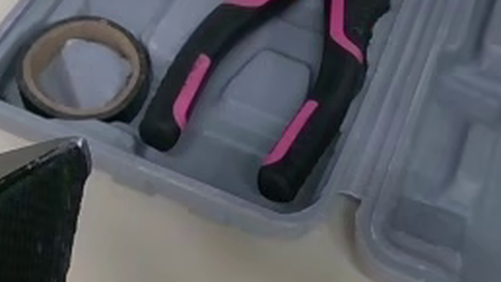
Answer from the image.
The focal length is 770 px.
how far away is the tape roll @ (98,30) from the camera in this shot 26.1 cm
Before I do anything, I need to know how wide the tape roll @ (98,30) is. 4.2 cm
